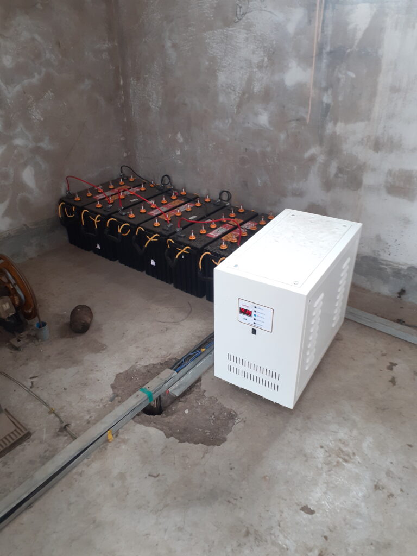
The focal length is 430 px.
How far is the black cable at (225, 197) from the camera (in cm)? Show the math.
Edge pixels: (227, 190), (222, 205)
Physical size ≈ 8.1 cm
Apparent size = √((227 - 222)² + (205 - 190)²) = 16 px
Distance from the camera = focal length · physical size / apparent size = 430 · 8.1 / 16 = 217.7 cm
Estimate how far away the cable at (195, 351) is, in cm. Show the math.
Edge pixels: (172, 370), (213, 336)
Physical size ≈ 20.2 cm
Apparent size = √((213 - 172)² + (370 - 336)²) = 53 px
Distance from the camera = focal length · physical size / apparent size = 430 · 20.2 / 53 = 163.9 cm
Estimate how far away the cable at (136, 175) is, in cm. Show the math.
Edge pixels: (119, 169), (154, 185)
Physical size ≈ 22.7 cm
Apparent size = √((154 - 119)² + (185 - 169)²) = 38 px
Distance from the camera = focal length · physical size / apparent size = 430 · 22.7 / 38 = 256.9 cm
